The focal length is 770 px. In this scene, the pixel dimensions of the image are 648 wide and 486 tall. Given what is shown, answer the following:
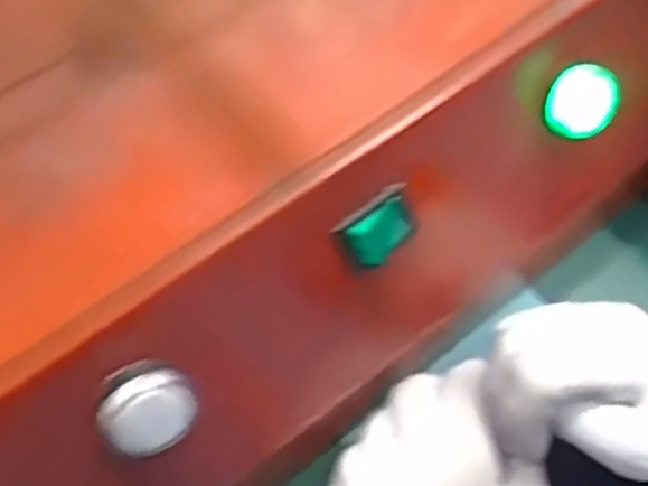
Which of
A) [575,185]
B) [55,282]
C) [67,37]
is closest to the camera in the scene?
[55,282]

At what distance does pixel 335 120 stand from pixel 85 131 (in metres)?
0.086

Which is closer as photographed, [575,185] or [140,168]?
[140,168]

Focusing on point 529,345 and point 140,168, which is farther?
point 529,345

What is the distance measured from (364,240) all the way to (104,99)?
10.4 centimetres

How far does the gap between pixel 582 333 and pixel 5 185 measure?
0.750 feet

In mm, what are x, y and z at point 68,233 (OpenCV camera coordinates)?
(-82, -3, 276)

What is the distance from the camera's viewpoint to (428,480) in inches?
12.34

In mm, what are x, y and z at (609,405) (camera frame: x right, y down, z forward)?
(118, 68, 302)

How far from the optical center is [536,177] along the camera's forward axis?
353mm

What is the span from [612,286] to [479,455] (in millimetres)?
146

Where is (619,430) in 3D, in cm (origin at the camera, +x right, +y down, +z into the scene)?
(12.3, 7.8, 30.2)

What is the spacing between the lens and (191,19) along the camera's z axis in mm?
303

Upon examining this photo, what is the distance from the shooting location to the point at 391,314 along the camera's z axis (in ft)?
1.192

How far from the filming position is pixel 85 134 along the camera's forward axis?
0.946 feet

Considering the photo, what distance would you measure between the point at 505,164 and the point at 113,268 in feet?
0.580

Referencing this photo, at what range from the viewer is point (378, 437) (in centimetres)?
34.0

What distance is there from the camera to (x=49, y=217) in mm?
278

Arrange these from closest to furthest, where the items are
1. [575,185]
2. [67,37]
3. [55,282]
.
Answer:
[55,282] < [67,37] < [575,185]

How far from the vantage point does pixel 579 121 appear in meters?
0.305

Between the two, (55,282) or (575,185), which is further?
(575,185)

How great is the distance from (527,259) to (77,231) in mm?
218

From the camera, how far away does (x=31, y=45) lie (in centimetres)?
30.6
